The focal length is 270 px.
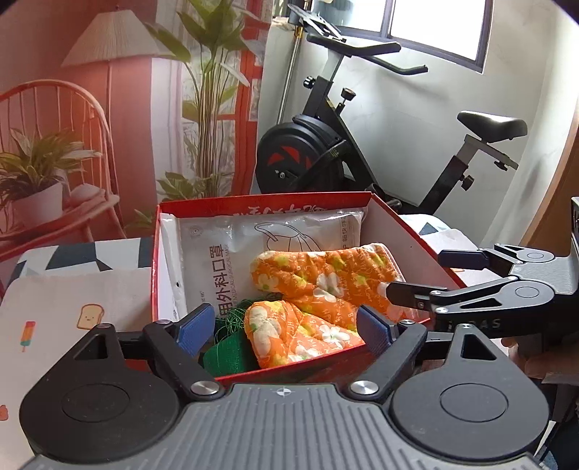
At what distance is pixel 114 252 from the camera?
37.1cm

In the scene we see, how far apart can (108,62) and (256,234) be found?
1.606 ft

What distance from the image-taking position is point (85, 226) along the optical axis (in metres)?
0.519

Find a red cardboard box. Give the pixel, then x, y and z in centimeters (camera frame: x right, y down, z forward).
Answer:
(261, 201), at (-2.7, -5.0, 31.3)

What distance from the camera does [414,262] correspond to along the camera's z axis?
0.290 metres

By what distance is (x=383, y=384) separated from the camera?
6.0 cm

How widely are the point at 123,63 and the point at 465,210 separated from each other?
1203 millimetres

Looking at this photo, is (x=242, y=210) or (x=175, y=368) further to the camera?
(x=242, y=210)

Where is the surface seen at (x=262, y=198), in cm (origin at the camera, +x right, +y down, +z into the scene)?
(-2.5, -5.3, 31.3)

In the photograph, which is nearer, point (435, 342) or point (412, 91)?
point (435, 342)

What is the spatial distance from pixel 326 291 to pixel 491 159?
0.953m

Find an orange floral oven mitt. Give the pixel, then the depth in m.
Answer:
[318,289], 0.264 m

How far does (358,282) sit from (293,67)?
1178 millimetres

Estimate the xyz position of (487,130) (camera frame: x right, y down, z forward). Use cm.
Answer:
(55.1, -30.9, 53.2)

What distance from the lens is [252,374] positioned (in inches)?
5.58

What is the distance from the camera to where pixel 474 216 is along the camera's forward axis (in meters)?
0.889

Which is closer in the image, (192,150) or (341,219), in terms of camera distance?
(341,219)

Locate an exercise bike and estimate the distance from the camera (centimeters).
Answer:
[326,145], 91.2 centimeters

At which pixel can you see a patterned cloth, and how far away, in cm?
(72, 311), 26.8 cm

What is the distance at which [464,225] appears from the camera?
0.932 m

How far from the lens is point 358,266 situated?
0.935ft
